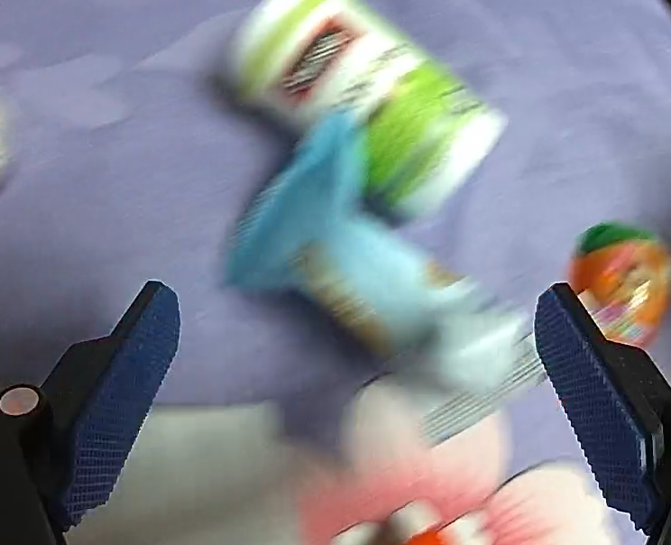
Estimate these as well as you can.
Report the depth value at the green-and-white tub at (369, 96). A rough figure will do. 0.17 metres
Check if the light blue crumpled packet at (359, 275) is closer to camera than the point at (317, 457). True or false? True
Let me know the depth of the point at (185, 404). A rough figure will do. 0.18 metres
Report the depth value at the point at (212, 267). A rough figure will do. 0.19 metres
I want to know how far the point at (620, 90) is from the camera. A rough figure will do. 0.25 metres
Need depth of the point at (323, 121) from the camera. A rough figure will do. 0.17 metres
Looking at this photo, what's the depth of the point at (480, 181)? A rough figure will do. 0.22 metres
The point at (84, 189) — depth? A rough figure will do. 0.19 metres
